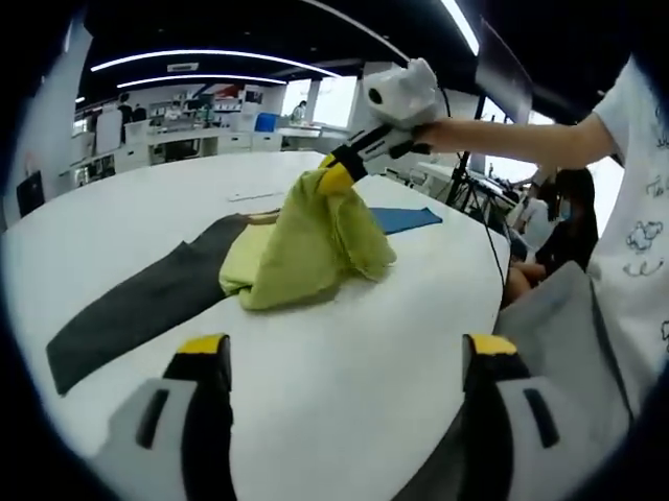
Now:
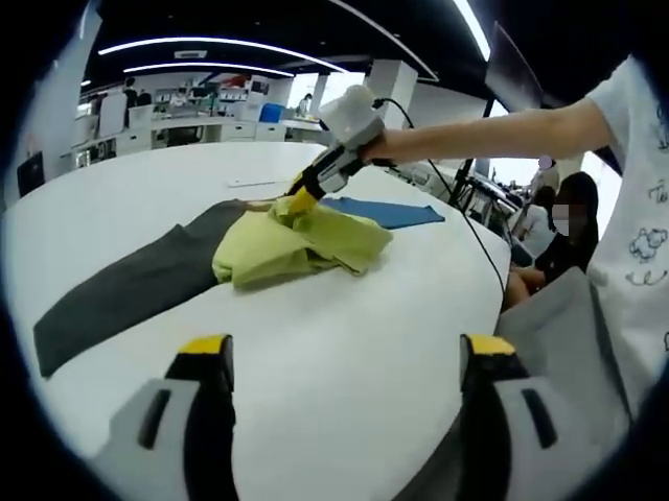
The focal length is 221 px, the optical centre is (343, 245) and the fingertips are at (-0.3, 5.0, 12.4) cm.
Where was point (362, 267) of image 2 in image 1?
[363, 274]
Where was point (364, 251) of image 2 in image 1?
[364, 257]
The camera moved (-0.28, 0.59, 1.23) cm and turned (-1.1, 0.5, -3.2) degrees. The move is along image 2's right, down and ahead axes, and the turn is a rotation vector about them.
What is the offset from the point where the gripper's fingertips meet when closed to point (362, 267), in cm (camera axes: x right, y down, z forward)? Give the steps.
In image 1: (363, 274)
Lens distortion: small
With the camera's turn undone = (363, 274) rotated by (1.1, -0.5, 3.2) degrees = (359, 271)
Disparity in y = 271 − 267 = 4 px, too small to triangulate
Depth ≈ 31.7 cm
Right of the camera ≈ 2.6 cm
Down from the camera ≈ 3.3 cm
Offset = (right, down, depth) − fingertips = (2.6, 3.3, 31.7) − (-0.3, 5.0, 12.4) = (2.9, -1.7, 19.3) cm
If I closed now, would that point be between the fingertips? no
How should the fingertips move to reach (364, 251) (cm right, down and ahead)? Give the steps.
In image 1: (364, 257)
Lens distortion: small
With the camera's turn undone = (364, 257) rotated by (1.1, -0.5, 3.2) degrees = (361, 254)
Disparity in x = 361 − 364 = -3 px, too small to triangulate
Depth ≈ 34.1 cm
Right of the camera = (x − centre x) × depth / focal length = (364 − 343) × 34.1 / 221 = 3.2 cm
Down from the camera = (y − centre y) × depth / focal length = (251 − 245) × 34.1 / 221 = 0.9 cm
Offset = (right, down, depth) − fingertips = (3.2, 0.9, 34.1) − (-0.3, 5.0, 12.4) = (3.5, -4.1, 21.7) cm
If I closed now, would that point be between the fingertips? no
